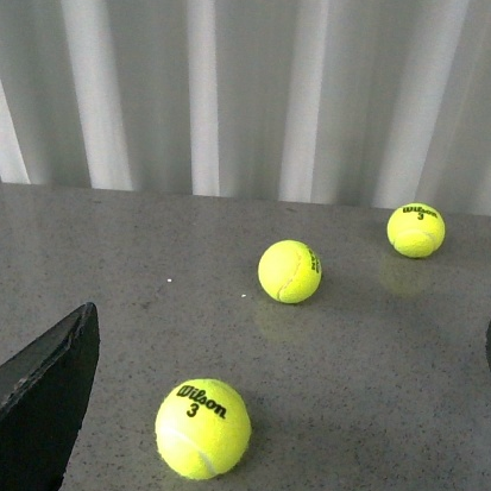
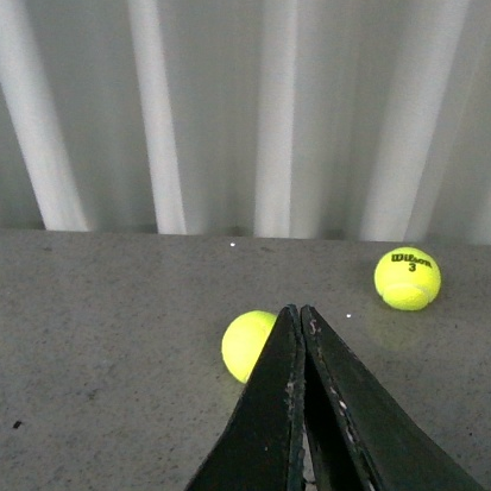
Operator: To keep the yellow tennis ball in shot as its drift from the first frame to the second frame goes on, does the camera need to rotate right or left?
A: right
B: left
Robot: A
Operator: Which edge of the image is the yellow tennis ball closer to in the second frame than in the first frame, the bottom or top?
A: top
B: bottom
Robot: A
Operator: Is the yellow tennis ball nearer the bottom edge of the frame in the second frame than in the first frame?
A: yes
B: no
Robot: B
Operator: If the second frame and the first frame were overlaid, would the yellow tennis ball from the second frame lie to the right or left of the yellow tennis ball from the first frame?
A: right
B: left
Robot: A
